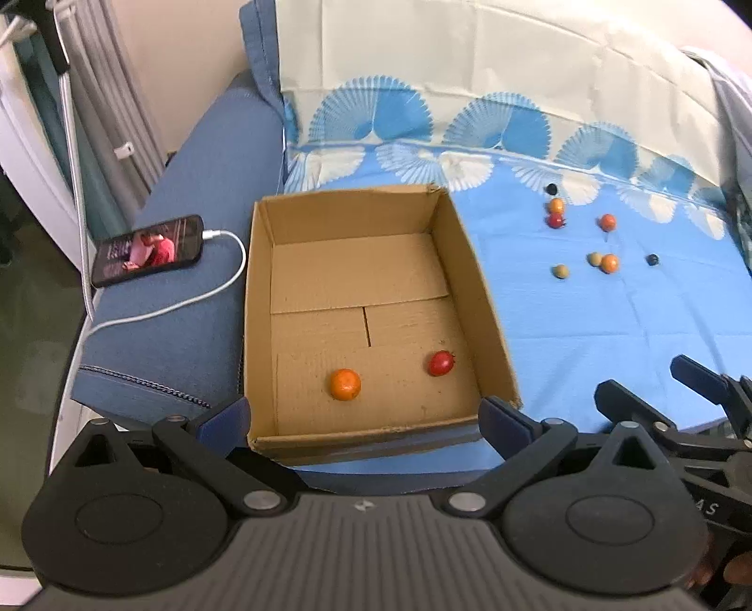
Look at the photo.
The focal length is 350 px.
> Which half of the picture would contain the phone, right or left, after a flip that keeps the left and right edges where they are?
left
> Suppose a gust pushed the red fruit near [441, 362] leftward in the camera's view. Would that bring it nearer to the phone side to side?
yes
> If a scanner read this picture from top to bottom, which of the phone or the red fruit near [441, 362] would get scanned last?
the red fruit
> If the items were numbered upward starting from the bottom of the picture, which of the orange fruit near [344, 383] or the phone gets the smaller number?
the orange fruit
